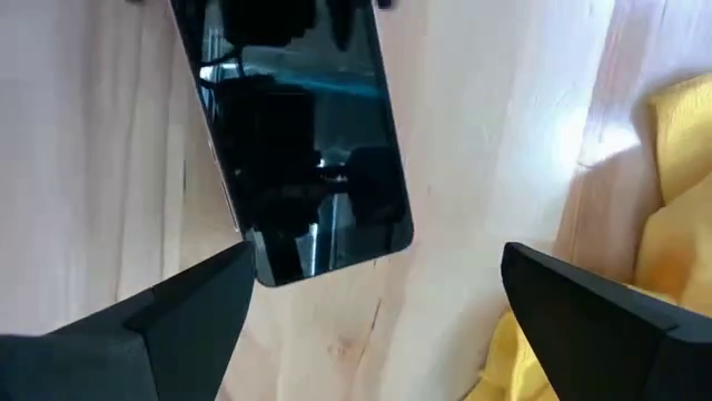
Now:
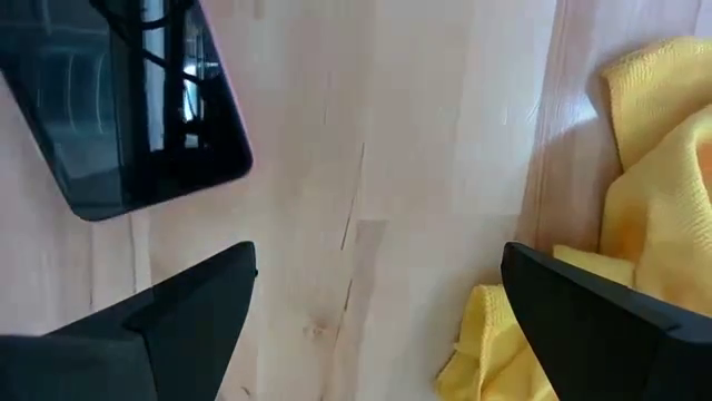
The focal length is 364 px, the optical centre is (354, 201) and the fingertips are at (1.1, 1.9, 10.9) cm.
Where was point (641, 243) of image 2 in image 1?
[683, 281]
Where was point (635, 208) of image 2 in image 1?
[677, 244]
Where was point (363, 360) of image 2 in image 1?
[385, 382]
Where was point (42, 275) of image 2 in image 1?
[69, 271]
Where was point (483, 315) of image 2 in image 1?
[515, 346]
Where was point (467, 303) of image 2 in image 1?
[495, 330]
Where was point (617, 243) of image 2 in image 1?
[651, 276]
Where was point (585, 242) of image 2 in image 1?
[620, 273]
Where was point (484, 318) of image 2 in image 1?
[516, 348]
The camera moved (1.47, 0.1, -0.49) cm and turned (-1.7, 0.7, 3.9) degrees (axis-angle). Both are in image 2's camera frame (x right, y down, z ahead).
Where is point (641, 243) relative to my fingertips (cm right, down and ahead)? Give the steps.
Same point in image 1: (683, 281)
Lens distortion: small
With the camera's turn undone = (683, 281) rotated by (1.7, -0.7, -3.9) degrees = (678, 247)
Parallax in x = 678 - 641 = 37 px
Pixels from centre = 678 - 354 = 324 px
Depth = (focal length × move right - pixels from centre × move ahead) / parallax = (364 × 1.47 - 324 × (-0.49)) / 37 = (535.08 - (-158.76)) / 37 = 693.84 / 37 = 18.8 cm
Right of the camera ≈ 15.0 cm
Down from the camera ≈ 2.2 cm
From the fingertips = (right, down, depth) - fingertips = (15.0, 2.2, 18.8) - (1.1, 1.9, 10.9) = (13.9, 0.3, 7.9) cm
Between the fingers? no
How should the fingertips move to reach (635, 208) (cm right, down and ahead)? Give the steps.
Same point in image 1: (677, 244)
Lens distortion: small
With the camera's turn undone = (677, 244) rotated by (1.7, -0.7, -3.9) degrees = (670, 211)
Parallax in x = 670 - 635 = 35 px
Pixels from centre = 670 - 354 = 316 px
Depth = (focal length × move right - pixels from centre × move ahead) / parallax = (364 × 1.47 - 316 × (-0.49)) / 35 = (535.08 - (-154.84)) / 35 = 689.92 / 35 = 19.7 cm
Right of the camera ≈ 15.4 cm
Down from the camera ≈ 0.4 cm
From the fingertips = (right, down, depth) - fingertips = (15.4, 0.4, 19.7) - (1.1, 1.9, 10.9) = (14.3, -1.5, 8.8) cm
Between the fingers? no
